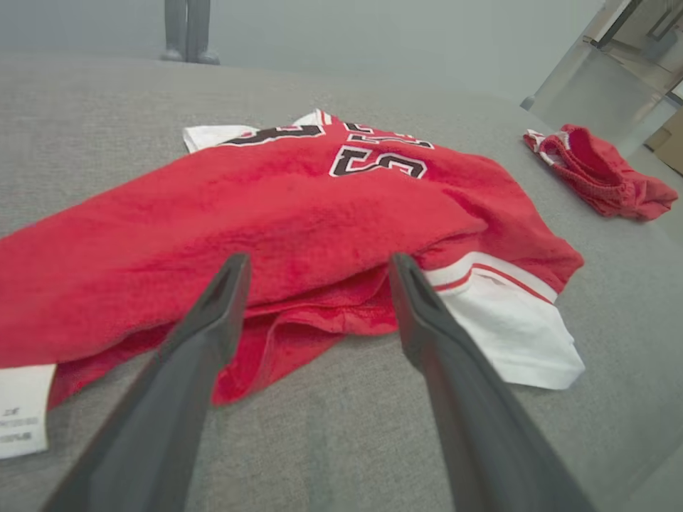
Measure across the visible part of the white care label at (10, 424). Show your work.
Physical size ≈ 3.2 cm
Edges: (7, 458), (17, 367)
Size in pixels = √((17 − 7)² + (458 − 367)²) = 92 px
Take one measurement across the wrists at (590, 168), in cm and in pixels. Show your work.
Physical size ≈ 17.3 cm
Edges: (544, 135), (657, 217)
Size in pixels = √((657 − 544)² + (217 − 135)²) = 140 px
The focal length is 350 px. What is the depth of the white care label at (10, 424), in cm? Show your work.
Depth = focal length × physical size ÷ size in pixels = 350 × 3.2 ÷ 92 = 12.2 cm
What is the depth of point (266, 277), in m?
0.172
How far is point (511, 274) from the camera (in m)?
0.252
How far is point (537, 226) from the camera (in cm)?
24.5
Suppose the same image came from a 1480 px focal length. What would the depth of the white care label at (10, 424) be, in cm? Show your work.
Depth = focal length × physical size ÷ size in pixels = 1480 × 3.2 ÷ 92 = 51.5 cm
